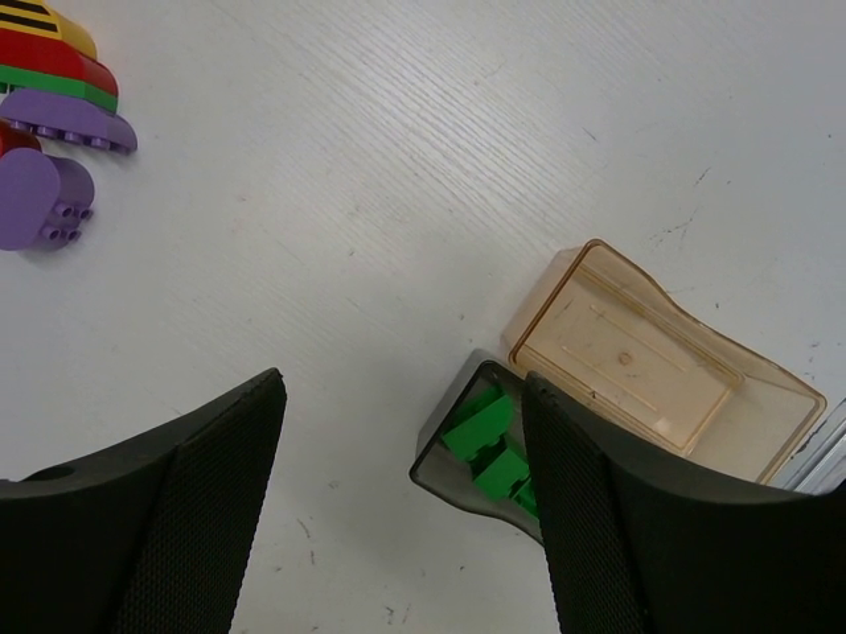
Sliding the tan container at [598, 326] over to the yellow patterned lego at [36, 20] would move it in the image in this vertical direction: up.
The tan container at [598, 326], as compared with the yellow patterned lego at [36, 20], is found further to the right in the image.
